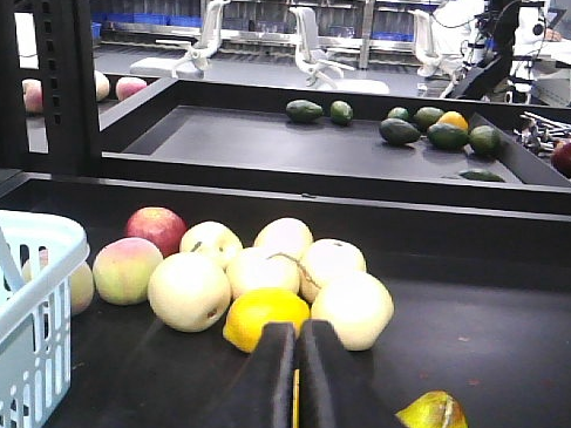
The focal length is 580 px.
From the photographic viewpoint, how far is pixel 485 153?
4.282ft

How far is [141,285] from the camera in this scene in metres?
0.648

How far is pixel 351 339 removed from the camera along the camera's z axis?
1.886 ft

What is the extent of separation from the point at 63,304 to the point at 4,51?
1.813 feet

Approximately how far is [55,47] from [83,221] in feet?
0.800

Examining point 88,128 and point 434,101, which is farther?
point 434,101

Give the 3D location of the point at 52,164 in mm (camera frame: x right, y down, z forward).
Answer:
(-341, -72, 861)

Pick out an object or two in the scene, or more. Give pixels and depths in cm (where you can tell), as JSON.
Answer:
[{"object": "pale pears", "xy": [192, 291], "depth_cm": 59.0}, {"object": "lemon", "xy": [265, 314]}]

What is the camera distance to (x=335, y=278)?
60.9 centimetres

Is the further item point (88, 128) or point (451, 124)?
point (451, 124)

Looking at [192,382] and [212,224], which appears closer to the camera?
[192,382]

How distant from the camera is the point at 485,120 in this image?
1455 millimetres

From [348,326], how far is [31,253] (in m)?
0.298

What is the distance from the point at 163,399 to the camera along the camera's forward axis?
52.3cm

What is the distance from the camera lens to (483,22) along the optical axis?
2.418 meters

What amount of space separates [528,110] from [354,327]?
3.975 feet

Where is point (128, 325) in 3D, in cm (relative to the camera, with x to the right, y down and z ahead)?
(-16.9, 12.0, 62.8)

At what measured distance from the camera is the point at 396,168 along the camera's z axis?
1.203 meters
